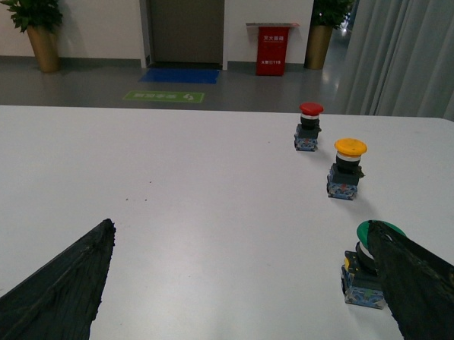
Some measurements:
(1) How far the fingers are from the red button at [309, 126]?
Solution: 42.0 cm
(2) Looking down the gripper's axis, how far ahead of the tips is the green button at [368, 266]?
Solution: 9.2 cm
(3) Relative to the gripper's current aim, how far over and up or down is the green button at [368, 266]?
Solution: right by 11.8 cm, then down by 12.4 cm
